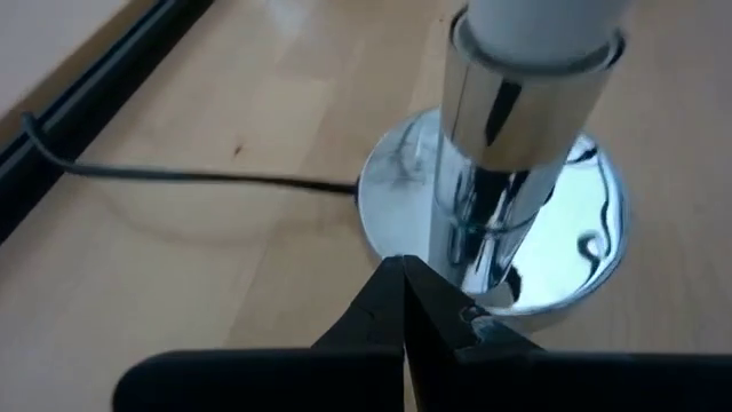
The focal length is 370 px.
Operator: Is it the surface at (349, 155) or the silver socket disc @ (562, 247) that's farther from the camera?
Robot: the surface at (349, 155)
Operator: camera to the surface at (65, 92) distance pls
Robot: 0.198 m
Operator: what is distance of the surface at (289, 271) to the camera
Robot: 0.148 m
Operator: Of the surface at (125, 335) and the surface at (495, 341), which one is farther from the camera?
Robot: the surface at (125, 335)
Operator: What is the distance between the silver socket disc @ (562, 247) and the surface at (65, 92), measured point to point?
Robot: 0.256 m
Operator: depth of the surface at (337, 226)
Robot: 0.158 m
Operator: Camera distance of the surface at (45, 65)?
Robot: 0.254 m
